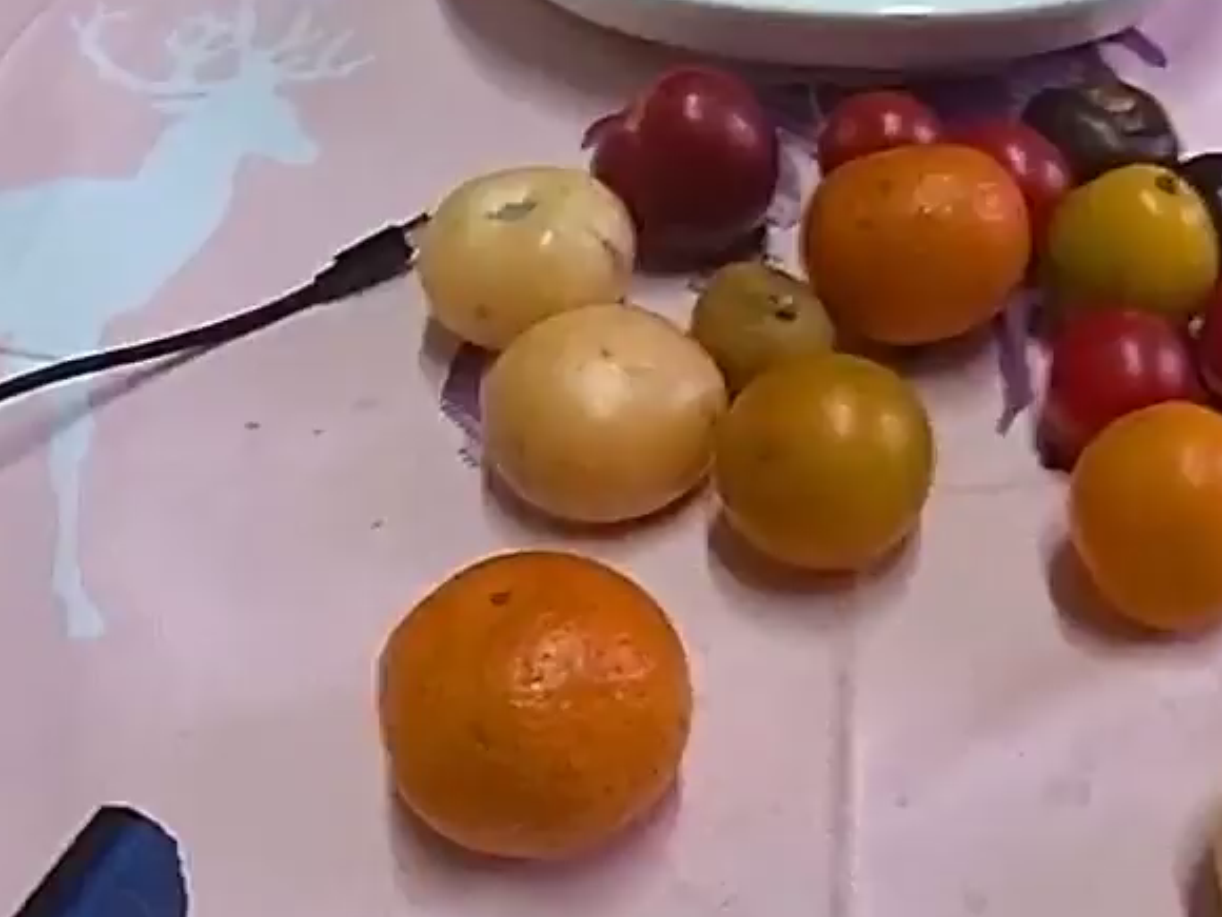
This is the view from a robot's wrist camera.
**Question:** To shift a digital zoom from framing the small orange located at (915, 237) to framing the large orange located at (527, 686), which horizontal direction must the view pan in the image, left or right?
[A] left
[B] right
**Answer:** A

**Question:** If a detector's box slid from the large orange located at (527, 686) onto the small orange located at (915, 237) by mistake, did it slide right or left?
[A] left
[B] right
**Answer:** B

**Question:** With scissors working down from the picture's top, which of the small orange located at (915, 237) or the large orange located at (527, 686) do they reach first?
[A] the large orange
[B] the small orange
**Answer:** B

**Question:** Counting pixel rows from the top of the image, which of the large orange located at (527, 686) or the small orange located at (915, 237) has the lower row index?
[A] the large orange
[B] the small orange
**Answer:** B

